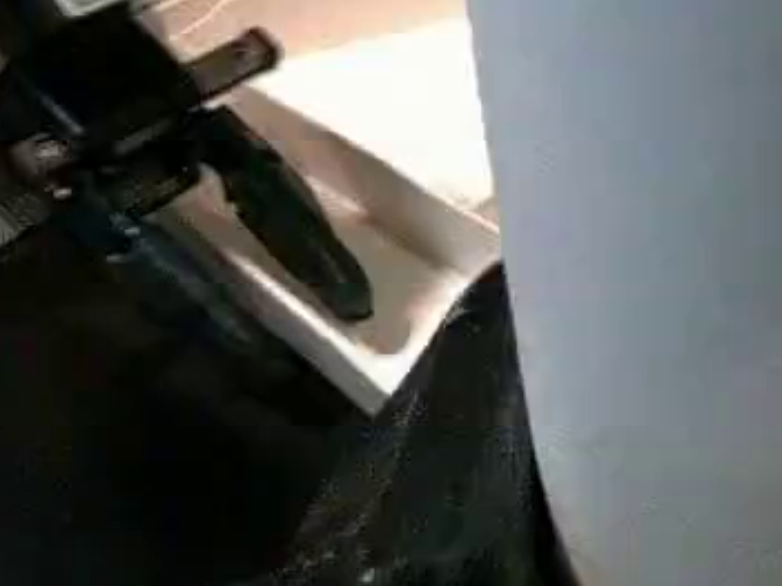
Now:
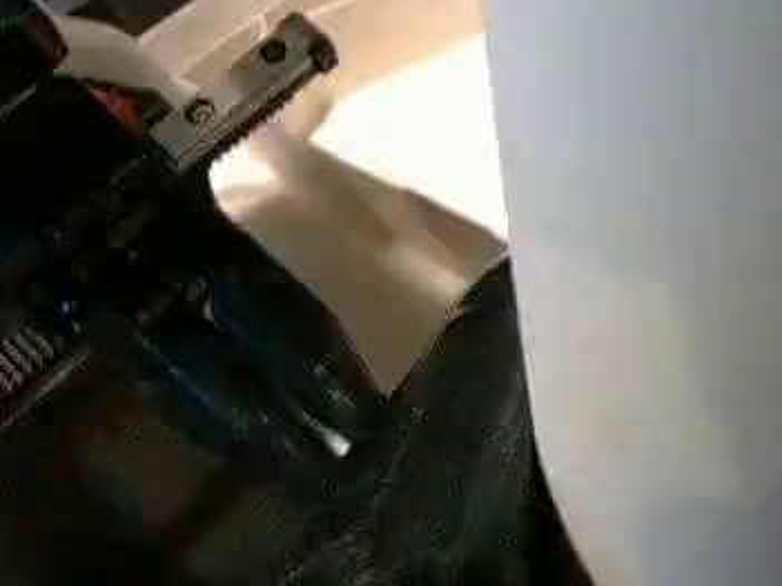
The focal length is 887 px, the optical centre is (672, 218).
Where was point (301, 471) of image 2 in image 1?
[241, 353]
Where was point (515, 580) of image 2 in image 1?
on the gripper
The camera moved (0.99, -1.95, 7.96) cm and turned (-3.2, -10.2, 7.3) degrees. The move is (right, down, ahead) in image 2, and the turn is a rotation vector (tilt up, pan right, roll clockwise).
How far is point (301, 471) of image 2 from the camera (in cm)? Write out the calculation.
Match in image 1: (241, 353)
Lens distortion: small
Corrected for the turn = (241, 353) rotated by (3.2, 10.2, -7.3) degrees = (440, 336)
Shift in x = 440 - 301 = 139 px
Pixels from centre = 440 - 672 = -232 px
Depth = (focal length × move right - pixels from centre × move ahead) / shift = (887 × 0.99 - (-232) × 7.96) / 139 = (878.13 - (-1846.72)) / 139 = 2724.85 / 139 = 19.6 cm
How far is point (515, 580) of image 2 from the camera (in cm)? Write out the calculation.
Match in image 1: it moves with the camera, so can't triangulate
Depth by eye ≈ 6.5 cm
